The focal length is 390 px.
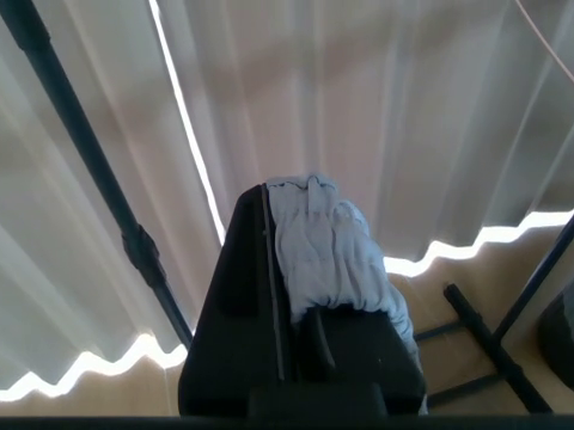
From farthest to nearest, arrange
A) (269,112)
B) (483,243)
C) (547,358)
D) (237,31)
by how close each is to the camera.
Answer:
(483,243) → (547,358) → (269,112) → (237,31)

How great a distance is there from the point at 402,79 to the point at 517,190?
619mm

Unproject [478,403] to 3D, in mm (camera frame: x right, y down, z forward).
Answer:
(475, 471, 1020)

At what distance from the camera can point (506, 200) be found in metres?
1.178

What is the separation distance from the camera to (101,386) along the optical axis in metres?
1.077

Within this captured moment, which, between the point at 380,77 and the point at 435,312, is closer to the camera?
the point at 380,77

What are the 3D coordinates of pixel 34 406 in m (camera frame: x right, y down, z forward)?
(-0.733, 0.559, 1.050)

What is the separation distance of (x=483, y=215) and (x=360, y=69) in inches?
27.45

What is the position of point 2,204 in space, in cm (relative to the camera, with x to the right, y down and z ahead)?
(-50.7, -1.8, 64.2)

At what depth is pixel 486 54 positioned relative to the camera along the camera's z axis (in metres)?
0.787

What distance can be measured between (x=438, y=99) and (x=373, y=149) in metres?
0.162

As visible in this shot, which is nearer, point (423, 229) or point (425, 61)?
point (425, 61)

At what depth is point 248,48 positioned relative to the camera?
618 mm

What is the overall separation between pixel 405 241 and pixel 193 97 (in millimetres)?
782

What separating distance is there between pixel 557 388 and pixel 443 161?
25.29 inches

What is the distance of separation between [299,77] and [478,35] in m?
0.355

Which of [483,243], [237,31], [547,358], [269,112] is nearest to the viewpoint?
[237,31]

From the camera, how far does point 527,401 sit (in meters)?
1.006

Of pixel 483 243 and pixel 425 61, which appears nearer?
pixel 425 61

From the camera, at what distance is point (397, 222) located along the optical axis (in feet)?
3.582

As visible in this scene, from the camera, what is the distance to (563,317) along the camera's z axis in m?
1.004

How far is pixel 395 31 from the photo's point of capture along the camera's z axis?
2.219 feet

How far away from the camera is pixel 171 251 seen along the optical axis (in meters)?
0.882
